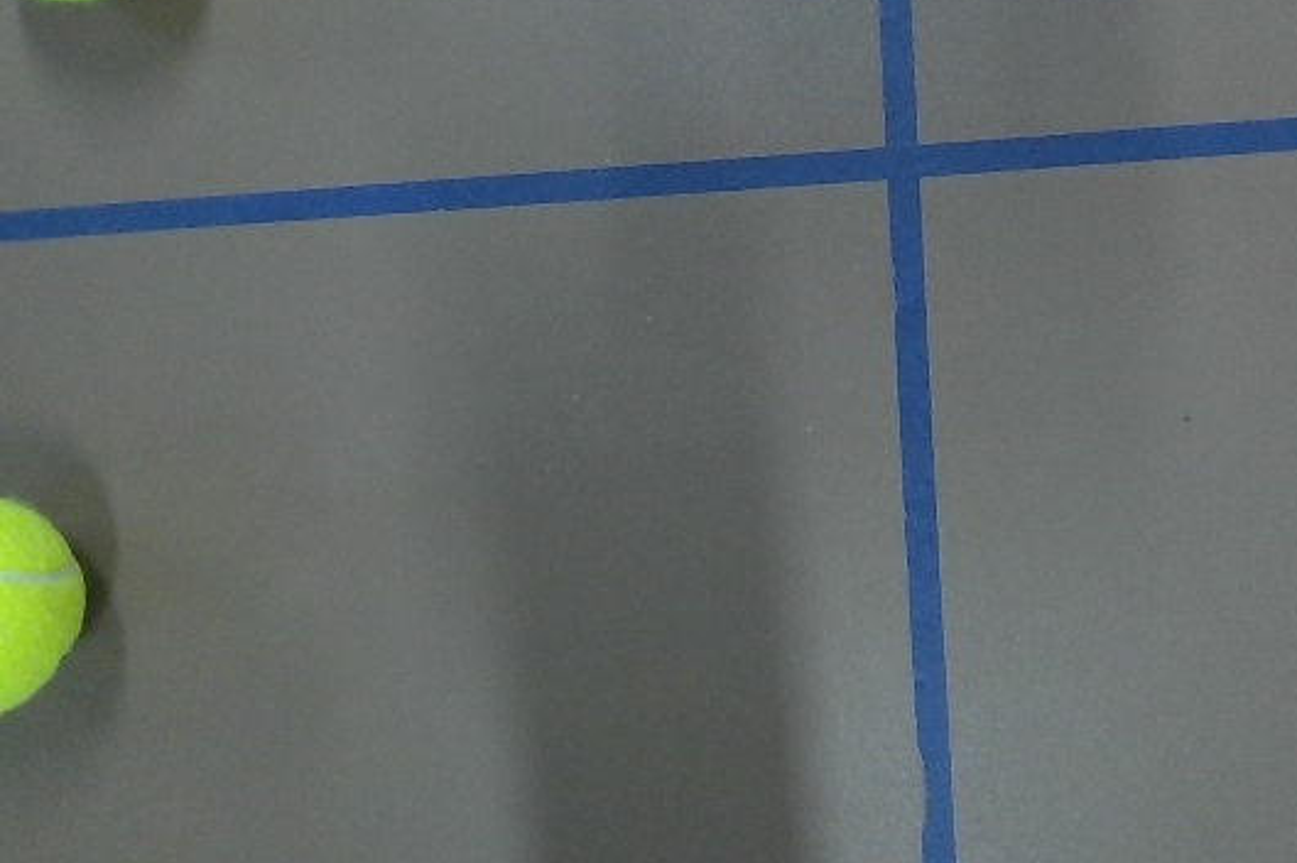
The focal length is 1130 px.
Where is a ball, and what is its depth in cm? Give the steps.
Location: (40, 574)
Opposite edges: (42, 518), (42, 685)
Size in pixels = 685 − 518 = 167 px
True size ≈ 5.0 cm
Distance = focal length × true size / size in pixels = 1130 × 5.0 / 167 = 33.8 cm
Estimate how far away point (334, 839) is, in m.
0.369
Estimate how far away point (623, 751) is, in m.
0.360
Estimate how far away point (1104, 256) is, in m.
0.348
